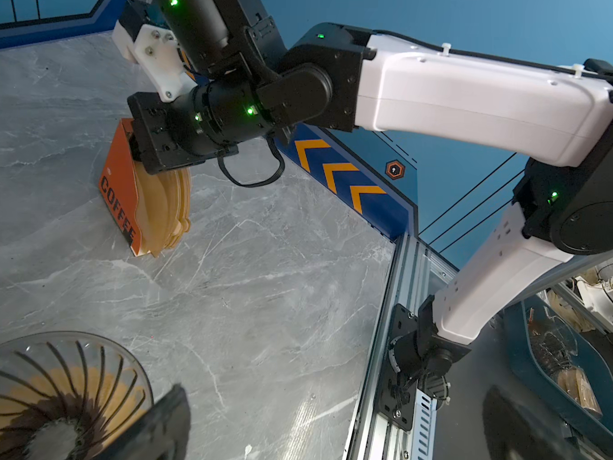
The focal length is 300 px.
**Question:** how much further back is the spot at [602, 422] compared to the spot at [354, 412]
A. 20.7 centimeters
B. 12.4 centimeters
**Answer:** A

**Question:** What's the camera's distance to the dripper @ [28, 424]?
A. 14.4 centimeters
B. 35.7 centimeters
C. 22.6 centimeters
**Answer:** C

**Question:** Estimate how far from the lens the spot at [501, 7] is.
A. 147.2 centimeters
B. 81.0 centimeters
C. 44.5 centimeters
D. 24.5 centimeters
**Answer:** C

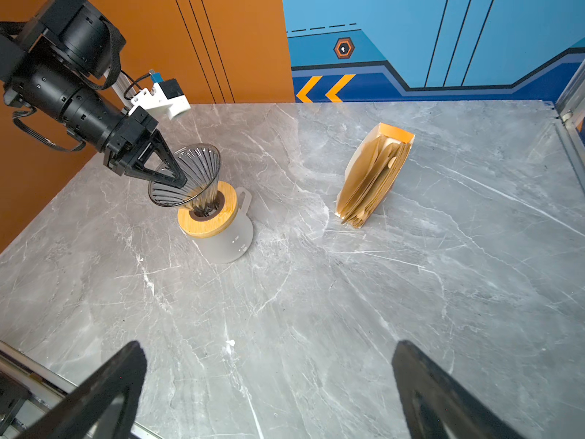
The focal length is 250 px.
**Question:** What's the camera's distance to the orange strip @ [396, 133]?
A. 38.8 centimeters
B. 26.5 centimeters
**Answer:** A

**Question:** Estimate how far from the lens the translucent white jug @ [229, 243] is.
A. 83.5 centimeters
B. 57.3 centimeters
C. 39.3 centimeters
D. 27.0 centimeters
**Answer:** C

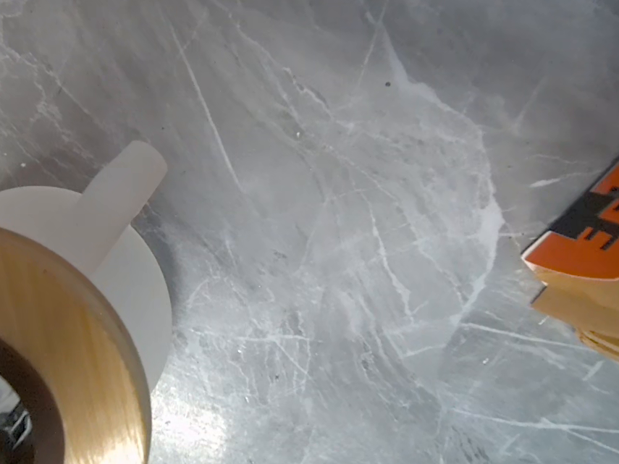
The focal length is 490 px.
**Question:** What's the camera's distance to the spot at [94, 436]?
A. 6.1 centimeters
B. 3.4 centimeters
C. 11.0 centimeters
D. 1.9 centimeters
**Answer:** C

**Question:** Estimate how far from the lens the spot at [540, 166] is.
A. 22.8 centimeters
B. 13.4 centimeters
C. 7.9 centimeters
D. 4.6 centimeters
**Answer:** A

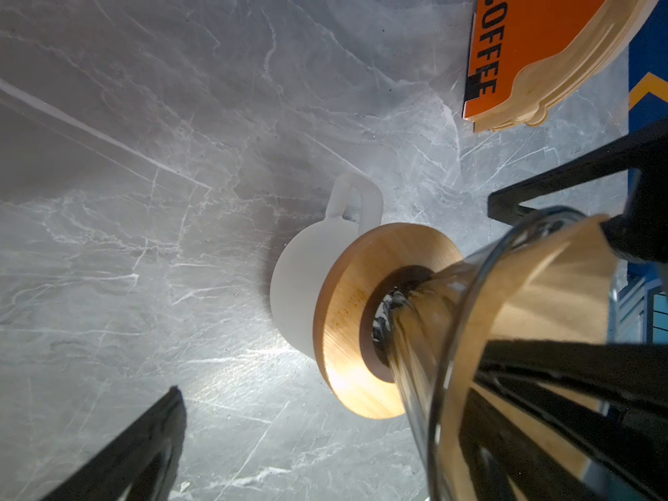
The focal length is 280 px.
**Question:** What's the camera's distance to the spot at [655, 24]?
A. 44.0 centimeters
B. 90.7 centimeters
**Answer:** A

**Question:** Estimate how far from the lens the spot at [651, 51] is.
A. 30.4 centimeters
B. 45.3 centimeters
**Answer:** B

